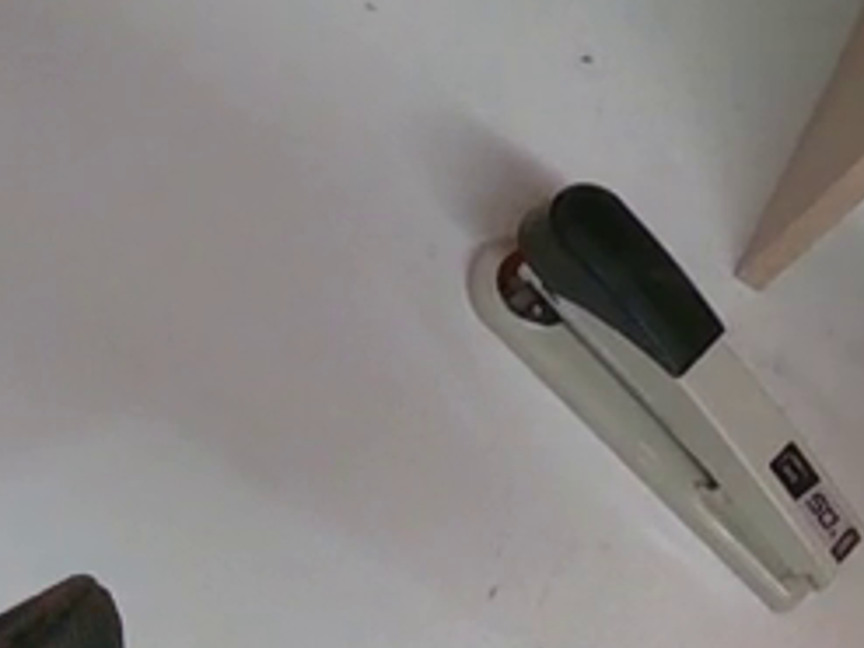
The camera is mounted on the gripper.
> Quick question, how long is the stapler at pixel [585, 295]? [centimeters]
Roughly 14.3 centimetres
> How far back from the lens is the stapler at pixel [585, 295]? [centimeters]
Roughly 40.8 centimetres
